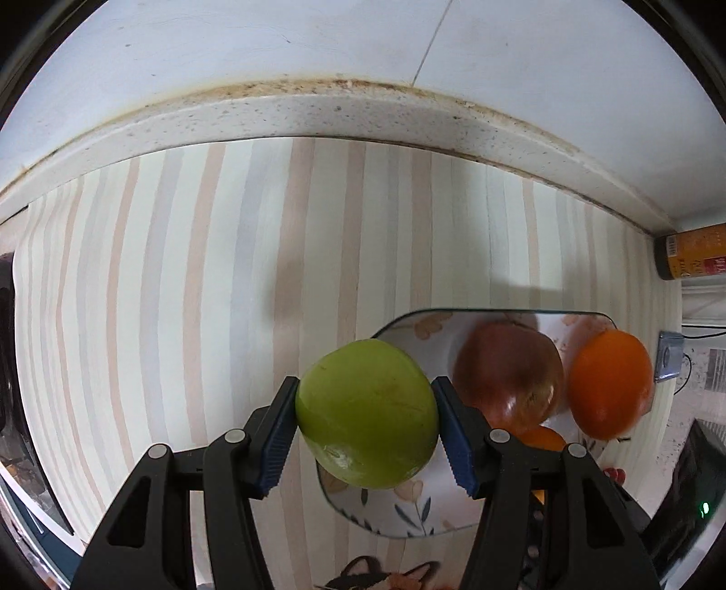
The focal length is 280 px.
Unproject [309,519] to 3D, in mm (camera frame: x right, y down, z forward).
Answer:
(-41, 156, 160)

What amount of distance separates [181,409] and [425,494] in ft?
0.586

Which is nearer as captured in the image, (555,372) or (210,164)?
(555,372)

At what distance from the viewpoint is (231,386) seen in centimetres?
15.5

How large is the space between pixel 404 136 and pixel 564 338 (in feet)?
0.618

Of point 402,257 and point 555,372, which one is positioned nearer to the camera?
point 555,372

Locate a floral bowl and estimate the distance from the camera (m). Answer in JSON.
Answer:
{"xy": [409, 327], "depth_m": 0.146}

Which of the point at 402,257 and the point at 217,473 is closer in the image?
the point at 217,473

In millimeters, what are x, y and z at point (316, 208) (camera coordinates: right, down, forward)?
(-30, -62, 163)

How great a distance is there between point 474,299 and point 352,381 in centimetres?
12.2

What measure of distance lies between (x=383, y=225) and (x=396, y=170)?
0.042m

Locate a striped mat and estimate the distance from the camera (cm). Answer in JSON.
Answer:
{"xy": [182, 272], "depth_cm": 15.1}

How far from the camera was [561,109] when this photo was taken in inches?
4.36

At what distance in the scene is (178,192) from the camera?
14.9cm

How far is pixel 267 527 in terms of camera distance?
0.510ft

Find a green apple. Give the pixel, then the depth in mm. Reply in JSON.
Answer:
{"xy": [368, 413], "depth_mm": 82}

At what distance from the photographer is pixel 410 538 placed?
17.0 cm

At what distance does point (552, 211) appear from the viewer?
187 mm

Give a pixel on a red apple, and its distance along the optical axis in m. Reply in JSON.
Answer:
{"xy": [508, 377], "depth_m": 0.113}

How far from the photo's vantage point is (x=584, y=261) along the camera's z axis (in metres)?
0.193

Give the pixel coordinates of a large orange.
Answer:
(610, 384)

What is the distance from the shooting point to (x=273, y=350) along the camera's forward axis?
15.9 centimetres
